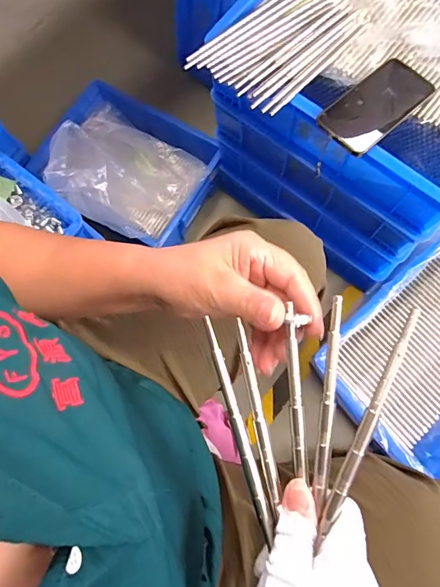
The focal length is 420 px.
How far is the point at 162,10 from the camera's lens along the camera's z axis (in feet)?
3.417

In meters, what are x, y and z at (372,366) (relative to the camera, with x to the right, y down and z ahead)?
(0.289, 0.134, 0.795)

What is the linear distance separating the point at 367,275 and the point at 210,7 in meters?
0.593

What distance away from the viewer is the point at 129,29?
1.078m

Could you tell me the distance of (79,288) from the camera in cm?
33.5

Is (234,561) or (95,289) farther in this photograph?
(234,561)

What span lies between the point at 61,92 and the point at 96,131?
38.7 cm

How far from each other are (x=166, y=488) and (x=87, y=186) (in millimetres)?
566

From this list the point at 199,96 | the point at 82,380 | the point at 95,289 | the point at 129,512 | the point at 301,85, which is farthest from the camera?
the point at 199,96

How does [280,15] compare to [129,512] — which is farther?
[280,15]

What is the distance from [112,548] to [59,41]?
1271mm

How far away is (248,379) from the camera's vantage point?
28.4cm

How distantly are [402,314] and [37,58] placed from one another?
113.2 cm

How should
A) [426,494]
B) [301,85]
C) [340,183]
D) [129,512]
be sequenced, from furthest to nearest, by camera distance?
[340,183] → [301,85] → [426,494] → [129,512]

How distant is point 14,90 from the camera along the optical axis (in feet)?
3.621

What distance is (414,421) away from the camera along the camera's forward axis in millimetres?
771

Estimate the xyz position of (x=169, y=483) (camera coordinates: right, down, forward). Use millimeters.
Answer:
(-35, 130, 295)

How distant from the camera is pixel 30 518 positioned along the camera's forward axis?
0.173m

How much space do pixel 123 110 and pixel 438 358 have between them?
80.6 centimetres

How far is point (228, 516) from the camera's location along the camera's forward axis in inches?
17.38

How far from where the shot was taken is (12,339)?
0.753 feet

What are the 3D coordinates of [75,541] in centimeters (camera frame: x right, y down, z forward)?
(-6.3, 10.8, 18.9)

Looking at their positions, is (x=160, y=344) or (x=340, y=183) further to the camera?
(x=340, y=183)
